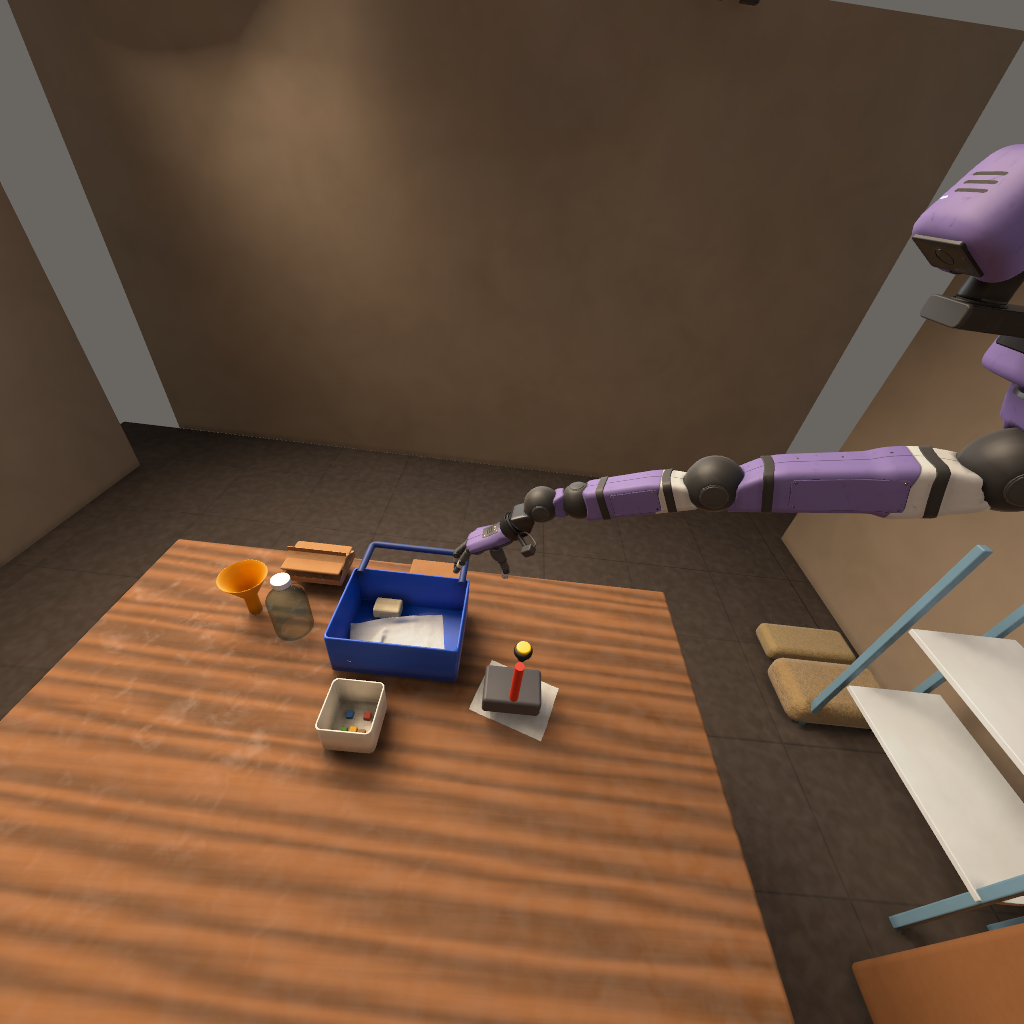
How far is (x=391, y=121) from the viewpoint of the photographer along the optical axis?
2099 millimetres

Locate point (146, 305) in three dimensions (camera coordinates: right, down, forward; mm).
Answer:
(-2255, -1274, 2676)

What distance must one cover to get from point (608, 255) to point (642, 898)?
105.58 inches

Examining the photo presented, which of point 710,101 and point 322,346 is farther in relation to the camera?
point 322,346

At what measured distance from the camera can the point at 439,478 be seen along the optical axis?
3.06m

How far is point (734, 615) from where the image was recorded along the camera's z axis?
2354 mm

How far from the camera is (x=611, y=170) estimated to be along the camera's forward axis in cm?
217.5

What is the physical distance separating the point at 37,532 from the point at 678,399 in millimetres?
3706

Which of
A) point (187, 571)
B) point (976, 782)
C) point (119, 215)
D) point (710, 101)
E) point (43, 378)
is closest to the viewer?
point (187, 571)

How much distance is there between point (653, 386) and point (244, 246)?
8.417 ft

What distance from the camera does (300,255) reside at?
97.23 inches

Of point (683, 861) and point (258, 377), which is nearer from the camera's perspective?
point (683, 861)

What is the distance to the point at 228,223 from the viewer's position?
2.39m

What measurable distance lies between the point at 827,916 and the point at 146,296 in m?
4.34

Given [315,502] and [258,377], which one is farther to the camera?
[258,377]

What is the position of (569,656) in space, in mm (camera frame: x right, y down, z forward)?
(150, 378, 1133)

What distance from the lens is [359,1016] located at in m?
0.62

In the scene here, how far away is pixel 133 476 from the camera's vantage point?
271.1 cm

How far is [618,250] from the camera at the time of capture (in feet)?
7.83

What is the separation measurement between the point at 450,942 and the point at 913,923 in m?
1.58

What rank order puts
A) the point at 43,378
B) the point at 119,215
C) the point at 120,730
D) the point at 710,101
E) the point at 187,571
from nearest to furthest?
the point at 120,730
the point at 187,571
the point at 710,101
the point at 43,378
the point at 119,215

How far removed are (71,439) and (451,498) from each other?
6.802ft

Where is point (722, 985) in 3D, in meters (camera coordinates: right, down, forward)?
(0.335, 0.754, 0.690)
